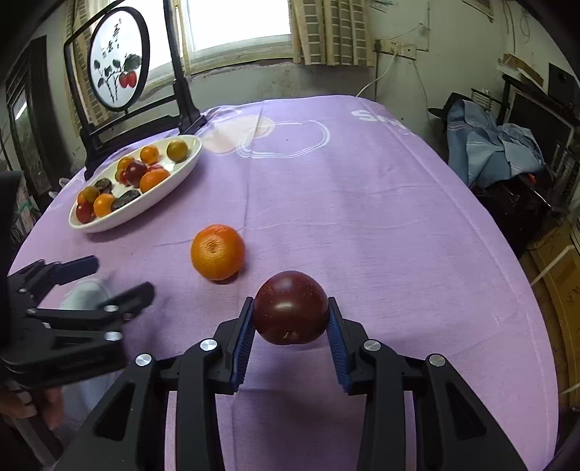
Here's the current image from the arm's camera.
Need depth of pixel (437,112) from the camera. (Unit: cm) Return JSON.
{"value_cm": 77.9}

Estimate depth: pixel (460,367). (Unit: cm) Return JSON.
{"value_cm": 10.0}

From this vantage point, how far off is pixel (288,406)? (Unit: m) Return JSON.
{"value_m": 0.105}

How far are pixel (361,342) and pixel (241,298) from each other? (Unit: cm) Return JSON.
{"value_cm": 10.2}

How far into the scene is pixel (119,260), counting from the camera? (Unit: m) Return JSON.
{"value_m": 0.194}

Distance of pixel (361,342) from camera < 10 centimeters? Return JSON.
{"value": true}

